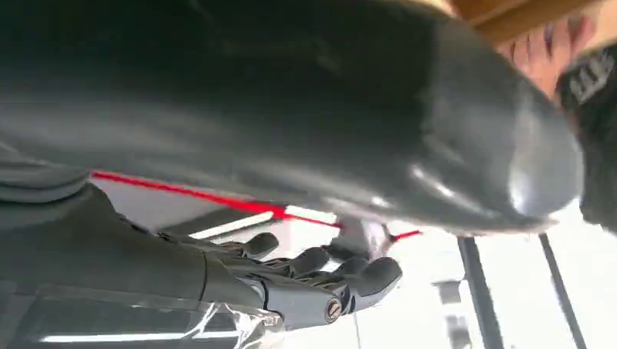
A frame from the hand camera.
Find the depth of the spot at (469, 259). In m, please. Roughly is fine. 3.2
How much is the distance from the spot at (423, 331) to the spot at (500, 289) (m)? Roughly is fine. 0.9
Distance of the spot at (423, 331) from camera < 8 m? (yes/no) yes
